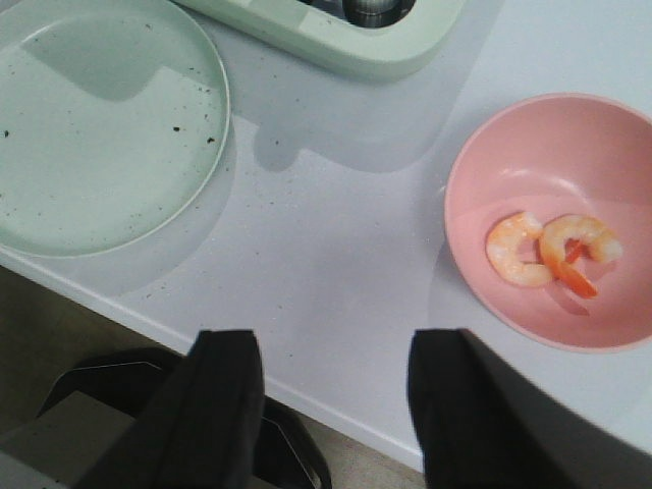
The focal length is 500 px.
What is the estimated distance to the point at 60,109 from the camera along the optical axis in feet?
1.09

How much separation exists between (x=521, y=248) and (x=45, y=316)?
108.1 centimetres

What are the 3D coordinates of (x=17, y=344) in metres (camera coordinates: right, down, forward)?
(-0.650, 0.239, 1.079)

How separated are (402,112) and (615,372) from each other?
8.05 inches

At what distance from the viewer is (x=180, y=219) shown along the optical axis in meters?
0.32

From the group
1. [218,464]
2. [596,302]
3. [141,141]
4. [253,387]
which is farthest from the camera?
[141,141]

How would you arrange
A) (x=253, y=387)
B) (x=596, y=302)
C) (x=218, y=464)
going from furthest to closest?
(x=596, y=302) → (x=253, y=387) → (x=218, y=464)

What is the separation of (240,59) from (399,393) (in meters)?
0.24

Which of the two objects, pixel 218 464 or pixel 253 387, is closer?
pixel 218 464

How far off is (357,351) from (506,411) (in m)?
0.23

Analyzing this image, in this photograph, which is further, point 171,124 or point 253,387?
point 171,124

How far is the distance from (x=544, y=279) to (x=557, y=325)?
30mm

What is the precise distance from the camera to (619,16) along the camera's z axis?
347mm

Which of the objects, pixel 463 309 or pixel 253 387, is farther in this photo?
pixel 463 309

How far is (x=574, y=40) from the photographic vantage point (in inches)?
13.55

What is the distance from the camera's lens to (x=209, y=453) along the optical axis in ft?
0.25

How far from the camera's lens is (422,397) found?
0.323 feet

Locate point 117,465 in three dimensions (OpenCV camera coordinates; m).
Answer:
(-0.030, 0.034, 0.074)

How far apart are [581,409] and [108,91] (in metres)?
0.35

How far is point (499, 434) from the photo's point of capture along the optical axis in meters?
0.08

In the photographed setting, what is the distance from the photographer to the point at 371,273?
31.2 cm

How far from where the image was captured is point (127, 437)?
0.259 feet

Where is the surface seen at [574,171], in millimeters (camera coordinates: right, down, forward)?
(151, -37, 304)
